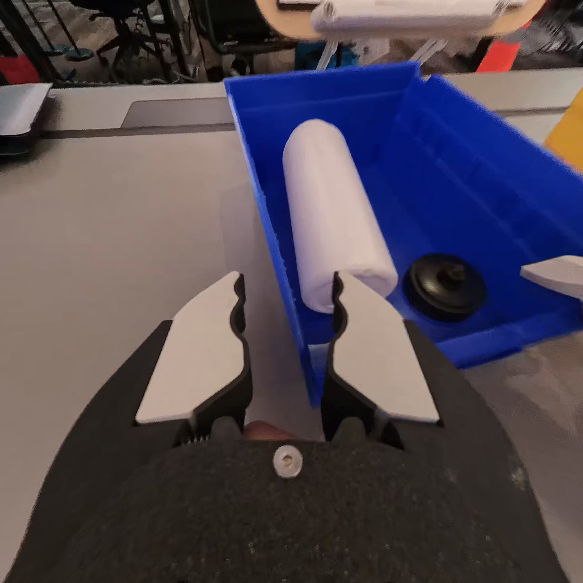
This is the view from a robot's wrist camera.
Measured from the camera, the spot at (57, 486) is 5 centimeters away.
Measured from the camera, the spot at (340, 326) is 10 centimeters away.
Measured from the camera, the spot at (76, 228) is 27 centimeters away.
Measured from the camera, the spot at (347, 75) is 25 centimeters away.
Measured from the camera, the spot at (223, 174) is 33 centimeters away.
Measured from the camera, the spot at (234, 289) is 11 centimeters away.
